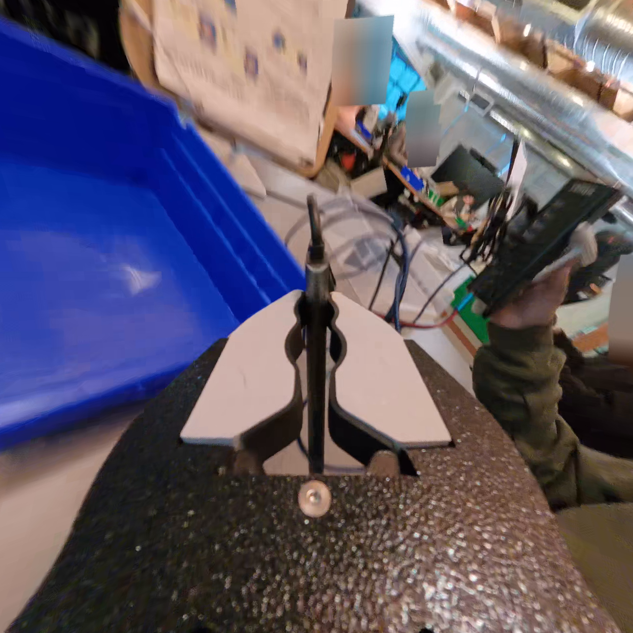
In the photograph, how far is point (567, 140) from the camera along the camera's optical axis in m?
4.650

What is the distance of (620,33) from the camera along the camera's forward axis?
239.6 centimetres

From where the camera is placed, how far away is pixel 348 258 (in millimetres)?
578

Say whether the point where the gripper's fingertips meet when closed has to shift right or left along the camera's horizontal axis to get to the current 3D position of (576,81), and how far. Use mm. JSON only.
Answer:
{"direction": "right", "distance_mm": 4267}

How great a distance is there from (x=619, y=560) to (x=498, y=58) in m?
7.133

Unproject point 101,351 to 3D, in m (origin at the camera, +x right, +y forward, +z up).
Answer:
(-0.164, 0.203, -0.027)

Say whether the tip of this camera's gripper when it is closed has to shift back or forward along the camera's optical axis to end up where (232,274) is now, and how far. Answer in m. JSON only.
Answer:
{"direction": "forward", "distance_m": 0.154}

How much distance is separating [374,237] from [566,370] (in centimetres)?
84.9

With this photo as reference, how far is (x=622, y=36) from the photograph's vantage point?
239.4 cm

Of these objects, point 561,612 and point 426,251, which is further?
point 426,251

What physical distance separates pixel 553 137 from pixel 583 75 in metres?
0.858

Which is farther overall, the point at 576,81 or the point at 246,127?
the point at 576,81

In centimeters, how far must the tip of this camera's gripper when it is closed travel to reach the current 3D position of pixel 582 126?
670.9

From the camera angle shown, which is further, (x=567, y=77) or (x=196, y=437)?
(x=567, y=77)

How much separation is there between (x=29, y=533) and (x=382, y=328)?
0.204 meters

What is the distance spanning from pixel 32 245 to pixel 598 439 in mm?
1352

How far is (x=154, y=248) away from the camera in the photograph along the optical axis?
295 millimetres

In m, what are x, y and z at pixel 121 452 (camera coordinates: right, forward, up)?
(-0.044, 0.060, -0.031)

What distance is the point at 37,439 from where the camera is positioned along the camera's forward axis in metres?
0.156

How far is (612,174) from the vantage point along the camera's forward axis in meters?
4.385

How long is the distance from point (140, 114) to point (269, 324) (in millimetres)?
340

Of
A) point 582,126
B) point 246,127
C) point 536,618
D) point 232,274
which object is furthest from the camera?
point 582,126

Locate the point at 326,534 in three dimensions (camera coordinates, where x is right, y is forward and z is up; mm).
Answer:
(2, 45, -37)

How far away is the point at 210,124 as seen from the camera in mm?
373

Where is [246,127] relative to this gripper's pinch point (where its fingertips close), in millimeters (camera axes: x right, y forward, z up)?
(-105, 253, 271)

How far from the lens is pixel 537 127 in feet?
16.324

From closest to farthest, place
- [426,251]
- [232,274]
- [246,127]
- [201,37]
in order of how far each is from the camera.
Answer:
[232,274]
[201,37]
[246,127]
[426,251]
